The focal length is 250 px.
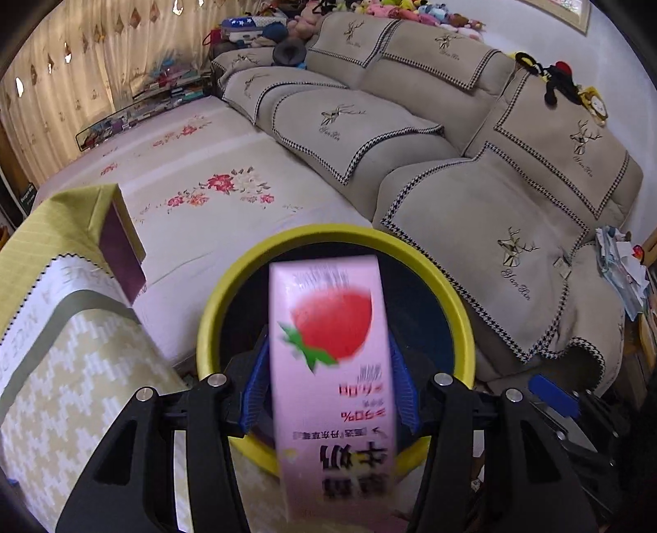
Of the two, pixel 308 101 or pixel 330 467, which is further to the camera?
pixel 308 101

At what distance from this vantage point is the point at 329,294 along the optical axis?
0.333 feet

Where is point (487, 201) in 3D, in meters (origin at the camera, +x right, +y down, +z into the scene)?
(0.483, -0.211, 0.632)

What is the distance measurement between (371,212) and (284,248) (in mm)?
667

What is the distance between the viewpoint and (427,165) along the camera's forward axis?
0.710 meters

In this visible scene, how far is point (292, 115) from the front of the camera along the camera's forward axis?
36.25 inches

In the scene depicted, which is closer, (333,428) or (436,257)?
(333,428)

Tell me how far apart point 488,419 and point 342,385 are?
5.5 centimetres

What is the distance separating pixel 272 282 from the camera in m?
0.105

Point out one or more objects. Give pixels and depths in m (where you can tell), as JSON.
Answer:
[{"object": "yellow-rimmed dark bin", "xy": [328, 234], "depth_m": 0.240}, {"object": "floral mat", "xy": [205, 184], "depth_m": 0.944}, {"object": "pink strawberry milk carton", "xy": [331, 311], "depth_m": 0.098}, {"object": "chevron-cloth table", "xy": [62, 389]}, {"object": "beige sofa", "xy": [513, 204], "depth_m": 0.659}]

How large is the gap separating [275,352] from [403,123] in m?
0.992

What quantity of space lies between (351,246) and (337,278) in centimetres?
15.0

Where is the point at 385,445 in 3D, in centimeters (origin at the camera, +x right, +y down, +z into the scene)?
(2.2, 6.5, 7.6)

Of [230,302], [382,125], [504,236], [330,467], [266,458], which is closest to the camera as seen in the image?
[330,467]

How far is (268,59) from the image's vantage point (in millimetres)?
1257

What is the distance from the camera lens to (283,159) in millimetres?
1078

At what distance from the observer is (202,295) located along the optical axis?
0.672 meters

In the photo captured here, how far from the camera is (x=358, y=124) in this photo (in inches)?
30.38
